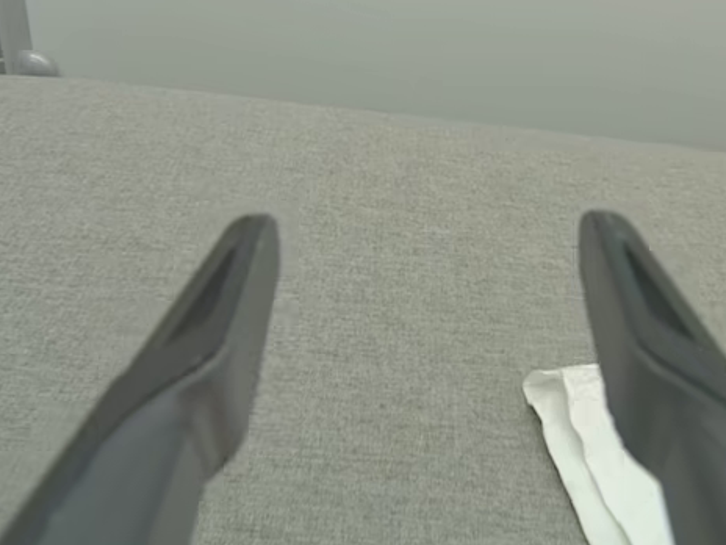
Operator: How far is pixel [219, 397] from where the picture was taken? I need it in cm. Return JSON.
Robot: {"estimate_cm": 8.4}
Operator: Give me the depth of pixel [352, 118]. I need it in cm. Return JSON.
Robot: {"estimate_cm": 43.6}
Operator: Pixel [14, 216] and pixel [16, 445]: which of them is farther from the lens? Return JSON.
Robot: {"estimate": "pixel [14, 216]"}
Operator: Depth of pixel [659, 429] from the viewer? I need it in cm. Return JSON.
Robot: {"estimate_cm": 8.0}
